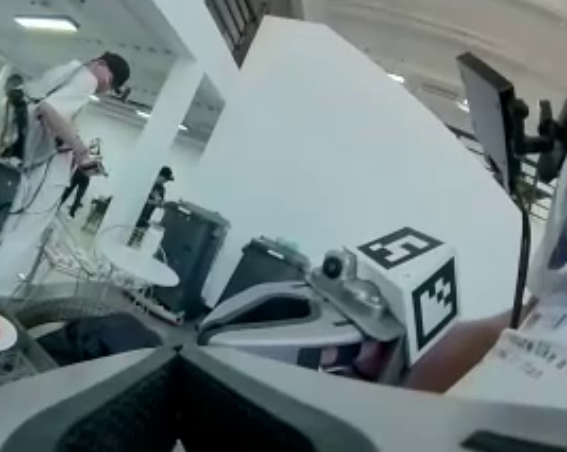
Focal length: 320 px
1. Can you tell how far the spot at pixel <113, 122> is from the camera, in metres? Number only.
5.5
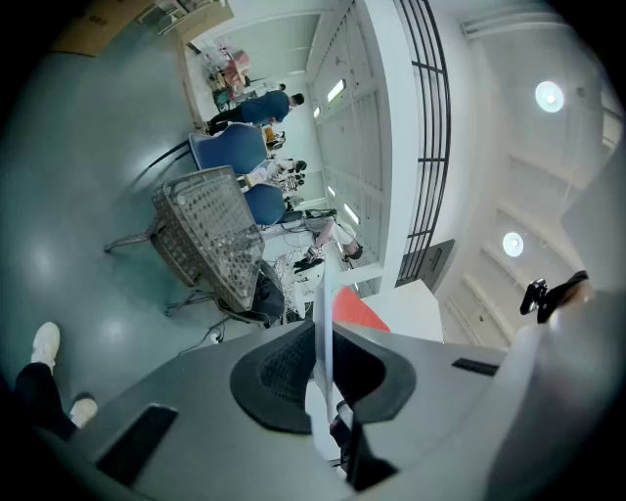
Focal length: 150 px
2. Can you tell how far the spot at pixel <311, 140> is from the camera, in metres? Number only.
5.6
